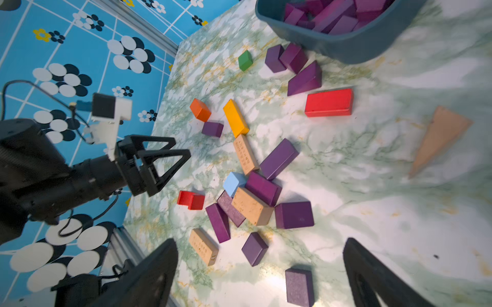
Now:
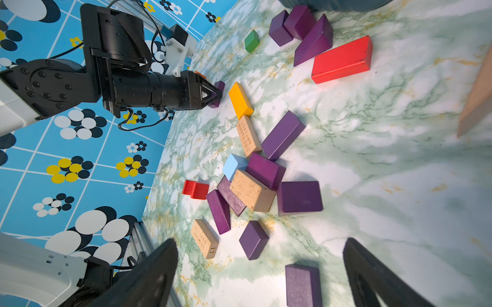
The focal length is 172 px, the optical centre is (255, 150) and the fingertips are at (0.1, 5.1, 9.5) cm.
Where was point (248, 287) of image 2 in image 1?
[250, 289]
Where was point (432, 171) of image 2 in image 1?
[392, 201]
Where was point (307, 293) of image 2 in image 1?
[303, 291]
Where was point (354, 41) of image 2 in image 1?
[339, 88]
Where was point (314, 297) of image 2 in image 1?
[309, 294]
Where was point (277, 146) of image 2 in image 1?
[275, 169]
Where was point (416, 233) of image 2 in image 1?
[380, 245]
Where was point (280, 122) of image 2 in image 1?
[277, 147]
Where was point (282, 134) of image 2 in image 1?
[279, 159]
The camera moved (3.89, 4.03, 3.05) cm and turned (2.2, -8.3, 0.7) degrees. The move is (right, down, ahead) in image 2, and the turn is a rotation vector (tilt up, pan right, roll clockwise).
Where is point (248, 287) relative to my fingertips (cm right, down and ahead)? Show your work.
In image 1: (250, 289)
Lens distortion: small
Corrected for the turn = (250, 289) rotated by (-2.2, 8.3, -0.7) degrees = (277, 301)
Shift in x = 277 - 248 = 29 px
Pixels from centre = 277 - 255 = 22 px
Depth = (focal length · move right - pixels from centre · move ahead) / shift = (172 · 3.89 - 22 · 3.05) / 29 = (669.08 - 67.1) / 29 = 601.98 / 29 = 20.8 cm
Right of the camera ≈ -0.8 cm
Down from the camera ≈ 15.6 cm
From the fingertips = (right, down, depth) - fingertips = (-0.8, 15.6, 20.8) - (0.1, 5.1, 9.5) = (-0.9, 10.5, 11.3) cm
Between the fingers? no
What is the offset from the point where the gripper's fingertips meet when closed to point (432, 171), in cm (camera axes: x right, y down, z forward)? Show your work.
In image 1: (392, 201)
Lens distortion: small
Corrected for the turn = (392, 201) rotated by (-2.2, 8.3, -0.7) degrees = (442, 214)
Shift in y = 214 - 171 = 43 px
Pixels from centre = 214 - 150 = 64 px
Depth = (focal length · move down - pixels from centre · move ahead) / shift = (172 · 4.03 - 64 · 3.05) / 43 = (693.16 - 195.2) / 43 = 497.96 / 43 = 11.6 cm
Right of the camera = (x - centre x) · depth / focal length = (432 - 255) · 11.6 / 172 = 11.9 cm
Down from the camera = (y - centre y) · depth / focal length = (171 - 150) · 11.6 / 172 = 1.4 cm
From the fingertips = (right, down, depth) - fingertips = (11.9, 1.4, 11.6) - (0.1, 5.1, 9.5) = (11.8, -3.7, 2.1) cm
Between the fingers? no
